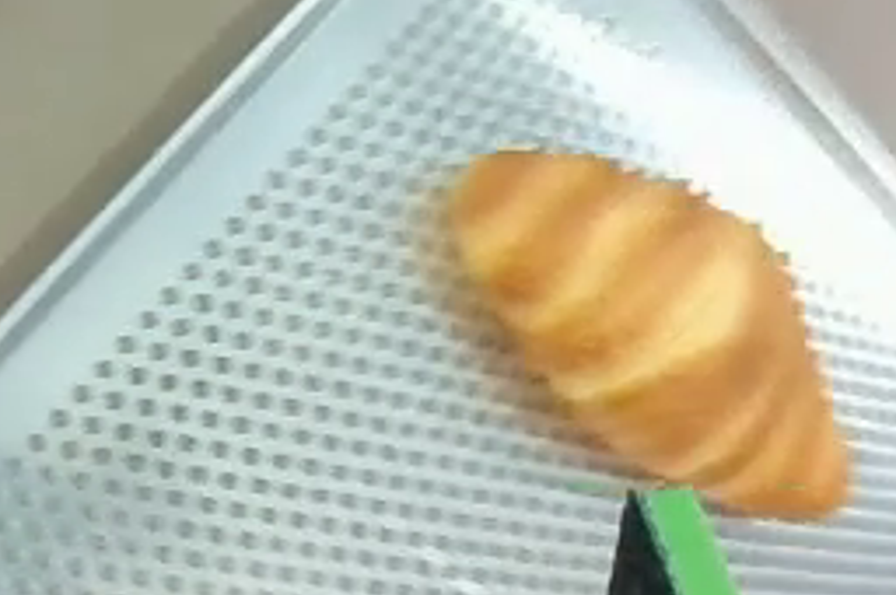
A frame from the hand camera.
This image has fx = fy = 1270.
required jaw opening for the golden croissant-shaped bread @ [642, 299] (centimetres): 7
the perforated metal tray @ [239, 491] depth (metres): 0.31
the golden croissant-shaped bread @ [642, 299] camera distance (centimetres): 30
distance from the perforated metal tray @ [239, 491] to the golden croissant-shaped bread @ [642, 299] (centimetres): 11
